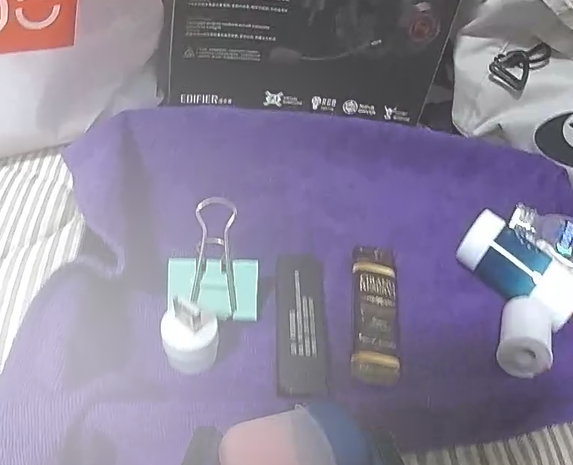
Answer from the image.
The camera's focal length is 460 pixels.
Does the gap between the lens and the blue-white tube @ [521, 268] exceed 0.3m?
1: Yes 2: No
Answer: 2
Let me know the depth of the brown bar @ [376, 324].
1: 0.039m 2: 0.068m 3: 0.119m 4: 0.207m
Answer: 4
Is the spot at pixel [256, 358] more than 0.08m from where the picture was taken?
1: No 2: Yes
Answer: 2
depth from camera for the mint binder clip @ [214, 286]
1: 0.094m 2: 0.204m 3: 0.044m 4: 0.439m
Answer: 2
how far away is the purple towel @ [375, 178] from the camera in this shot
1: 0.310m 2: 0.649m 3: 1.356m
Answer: 1
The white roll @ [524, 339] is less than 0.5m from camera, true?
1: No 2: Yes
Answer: 2
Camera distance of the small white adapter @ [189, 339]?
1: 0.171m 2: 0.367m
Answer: 1
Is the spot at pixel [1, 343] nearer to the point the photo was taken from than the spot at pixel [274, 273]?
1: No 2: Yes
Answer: 2
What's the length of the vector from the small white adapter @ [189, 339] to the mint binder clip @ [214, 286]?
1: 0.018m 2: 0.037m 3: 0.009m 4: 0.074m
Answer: 2
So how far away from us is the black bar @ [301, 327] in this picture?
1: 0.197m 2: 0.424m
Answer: 1
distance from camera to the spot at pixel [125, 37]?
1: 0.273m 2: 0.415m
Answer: 1
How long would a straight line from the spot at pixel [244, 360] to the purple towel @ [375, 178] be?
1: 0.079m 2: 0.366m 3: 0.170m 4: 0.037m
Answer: 3
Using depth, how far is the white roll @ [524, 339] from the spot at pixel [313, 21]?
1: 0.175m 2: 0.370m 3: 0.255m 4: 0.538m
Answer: 3
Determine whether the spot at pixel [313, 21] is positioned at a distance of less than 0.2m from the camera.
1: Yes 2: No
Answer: 2
